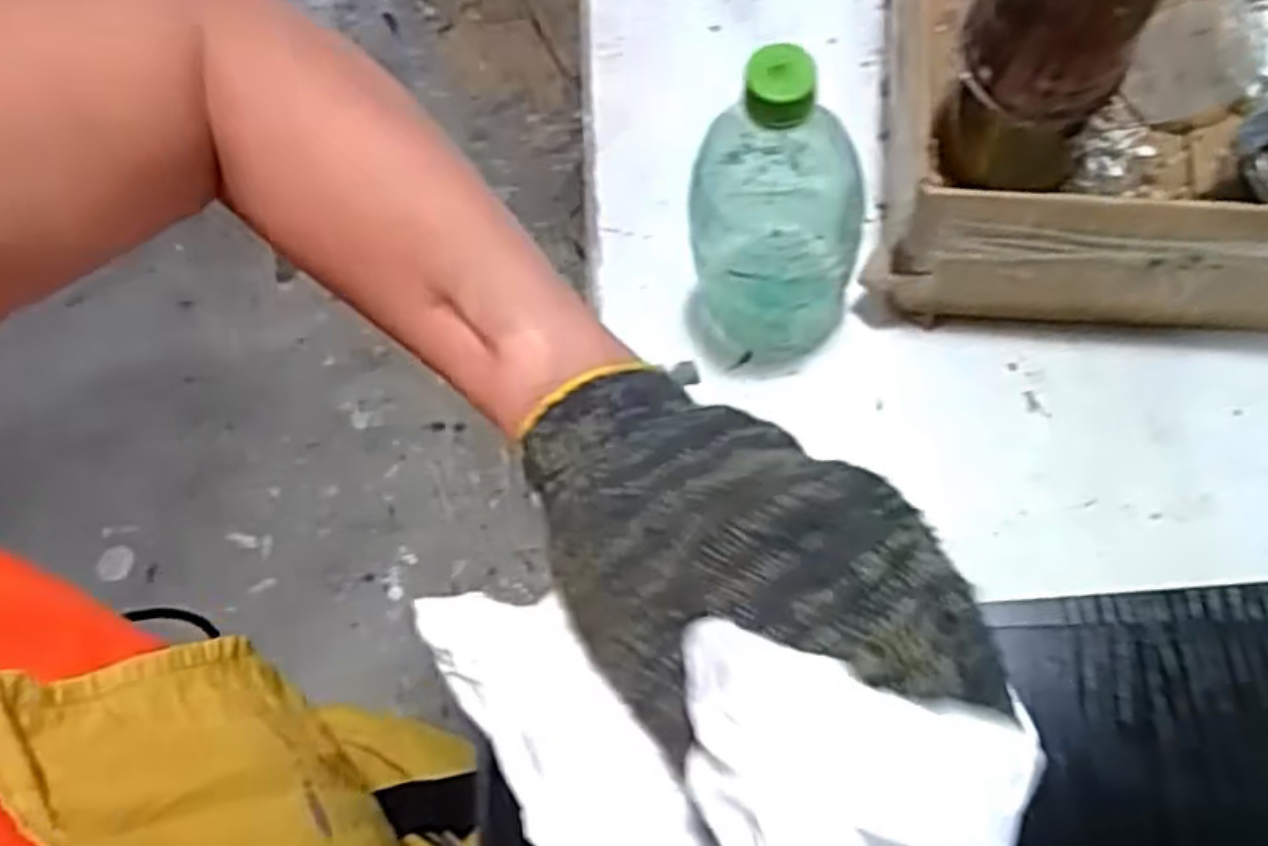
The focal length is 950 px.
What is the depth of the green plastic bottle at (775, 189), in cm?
48.5
